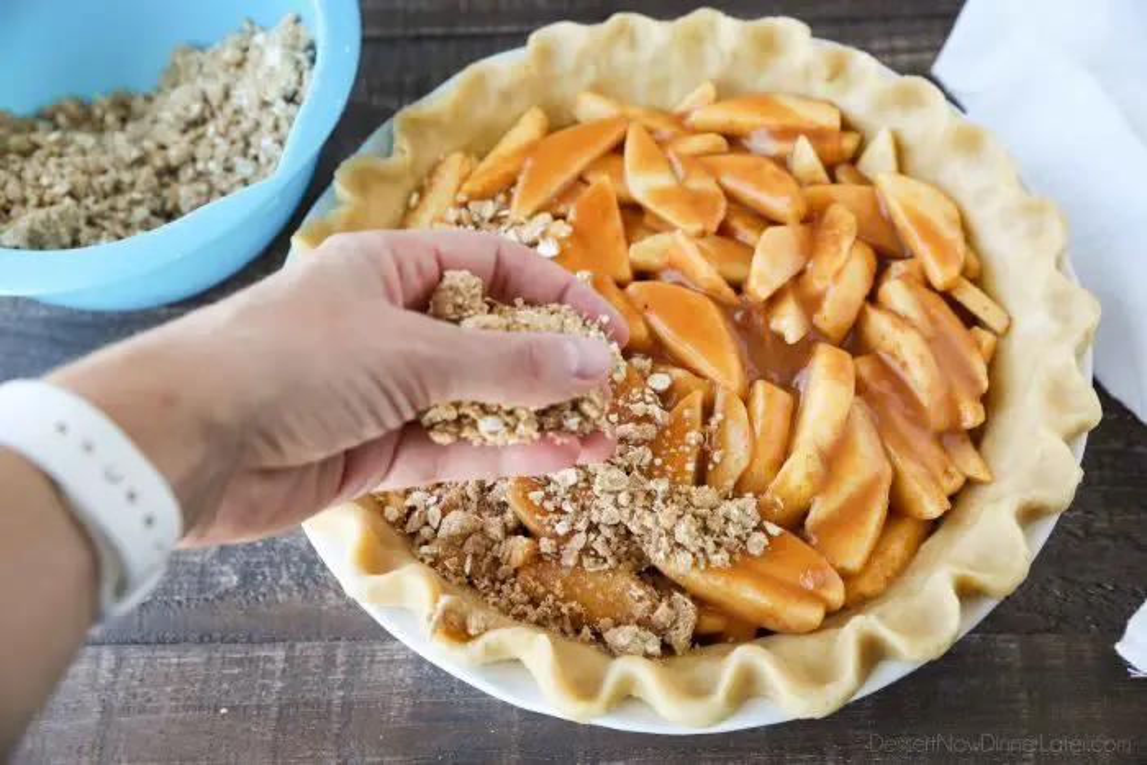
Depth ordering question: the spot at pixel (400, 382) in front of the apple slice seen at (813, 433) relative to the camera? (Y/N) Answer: Y
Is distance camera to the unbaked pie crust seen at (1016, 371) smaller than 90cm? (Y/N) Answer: Y
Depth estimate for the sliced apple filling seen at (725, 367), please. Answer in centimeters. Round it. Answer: Depth: 55cm.
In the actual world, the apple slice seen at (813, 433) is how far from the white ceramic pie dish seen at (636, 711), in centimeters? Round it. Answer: About 11cm apart.
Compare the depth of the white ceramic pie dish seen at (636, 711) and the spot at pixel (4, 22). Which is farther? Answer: the spot at pixel (4, 22)
